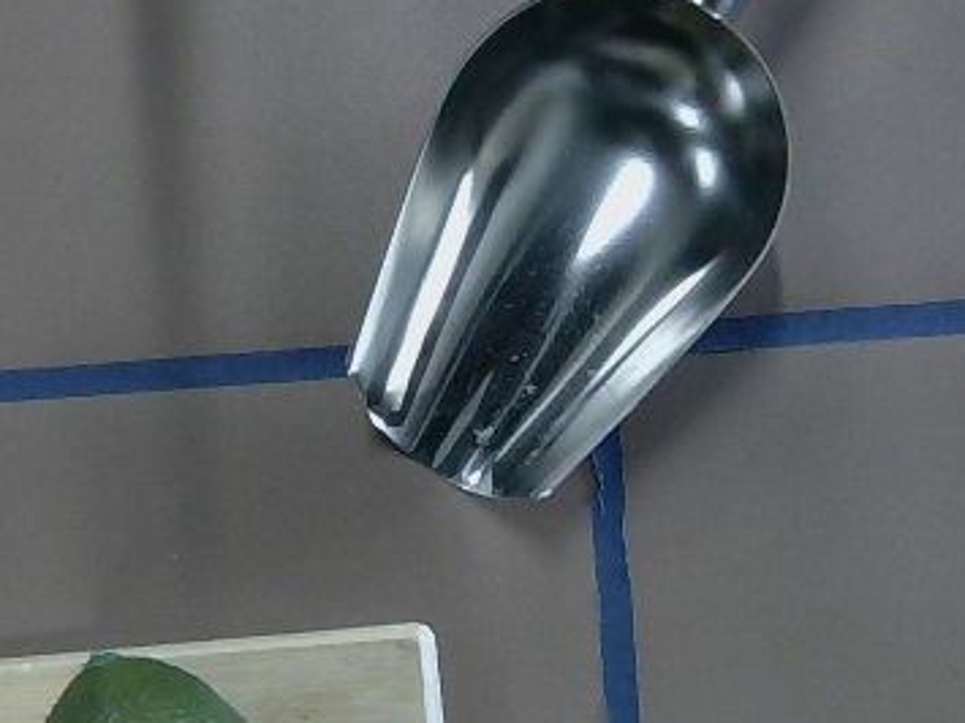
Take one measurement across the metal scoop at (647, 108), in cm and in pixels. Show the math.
Real span ≈ 8.8 cm
Edge pixels: (478, 48), (786, 158)
Span in pixels = √((786 − 478)² + (158 − 48)²) = 327 px
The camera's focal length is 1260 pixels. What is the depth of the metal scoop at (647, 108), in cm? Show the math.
Distance = focal length × real span / span in pixels = 1260 × 8.8 / 327 = 33.9 cm
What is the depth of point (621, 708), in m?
0.371
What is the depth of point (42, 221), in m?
0.400
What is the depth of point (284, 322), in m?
0.390
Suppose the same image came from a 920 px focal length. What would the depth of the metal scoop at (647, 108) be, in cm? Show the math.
Distance = focal length × real span / span in pixels = 920 × 8.8 / 327 = 24.8 cm
